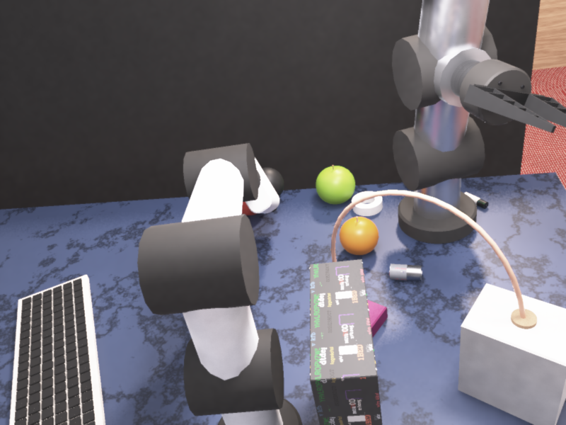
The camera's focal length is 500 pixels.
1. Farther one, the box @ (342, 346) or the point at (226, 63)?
the point at (226, 63)
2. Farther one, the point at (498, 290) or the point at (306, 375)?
the point at (306, 375)
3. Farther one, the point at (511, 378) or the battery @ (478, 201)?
the battery @ (478, 201)
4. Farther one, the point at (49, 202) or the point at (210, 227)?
the point at (49, 202)
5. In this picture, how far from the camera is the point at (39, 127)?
146.0 centimeters
